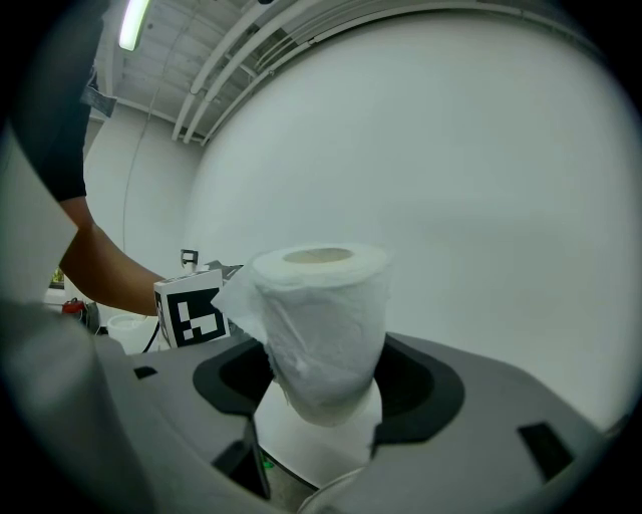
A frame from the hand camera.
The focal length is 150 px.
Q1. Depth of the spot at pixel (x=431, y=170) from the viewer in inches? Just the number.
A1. 9.7

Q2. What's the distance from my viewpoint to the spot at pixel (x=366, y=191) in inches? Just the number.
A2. 12.5

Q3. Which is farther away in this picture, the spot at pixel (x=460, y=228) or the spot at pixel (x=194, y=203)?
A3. spot at pixel (x=194, y=203)

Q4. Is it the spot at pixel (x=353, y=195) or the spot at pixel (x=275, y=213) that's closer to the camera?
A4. spot at pixel (x=353, y=195)

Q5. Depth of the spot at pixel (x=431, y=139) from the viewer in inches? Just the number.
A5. 9.6

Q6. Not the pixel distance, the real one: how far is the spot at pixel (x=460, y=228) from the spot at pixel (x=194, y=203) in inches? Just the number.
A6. 75.9

